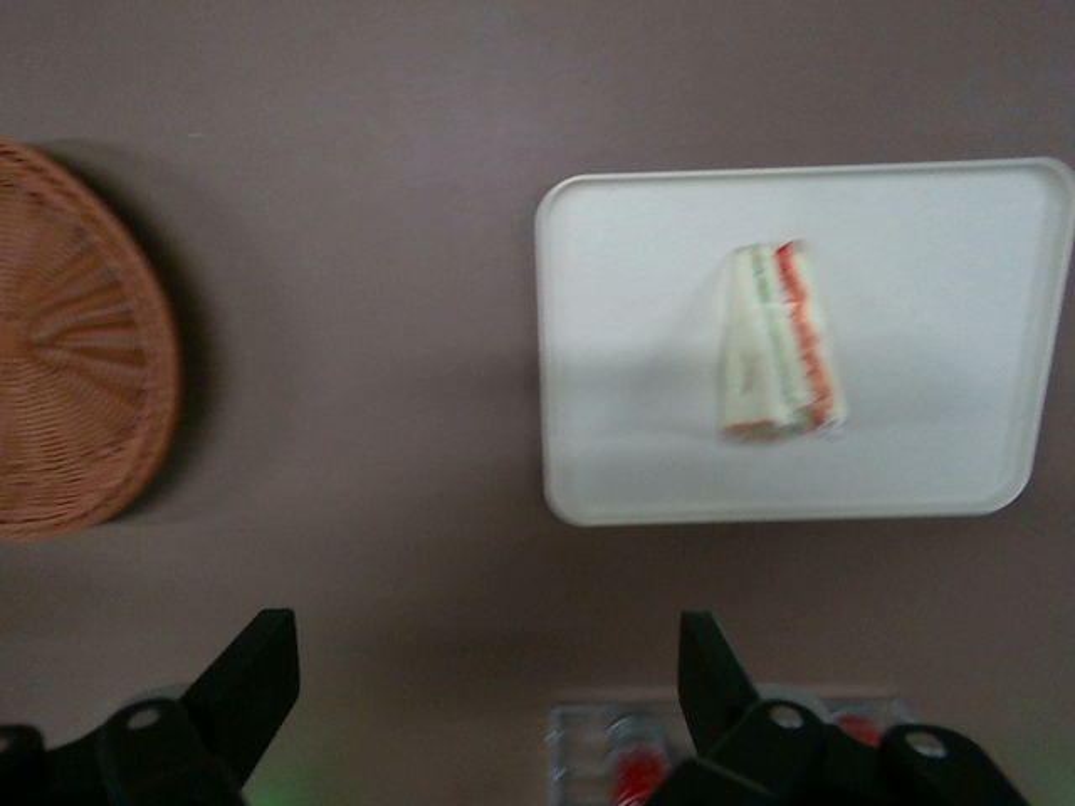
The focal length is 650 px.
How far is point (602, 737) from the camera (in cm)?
58.0
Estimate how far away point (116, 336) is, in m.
0.483
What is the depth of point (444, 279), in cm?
47.7
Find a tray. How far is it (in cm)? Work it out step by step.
Position in the image: (639, 336)
Edges: (803, 168), (815, 518)
Apparent size = √((815 - 803)² + (518 - 168)²) = 350 px
Real size ≈ 26.6 cm
Depth = focal length · real size / apparent size = 650 · 26.6 / 350 = 49.4 cm
